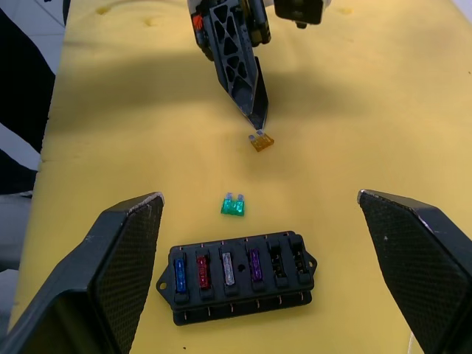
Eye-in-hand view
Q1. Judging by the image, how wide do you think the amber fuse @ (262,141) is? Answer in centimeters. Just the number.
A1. 1.8

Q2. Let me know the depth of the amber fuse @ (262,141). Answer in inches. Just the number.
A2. 10.4

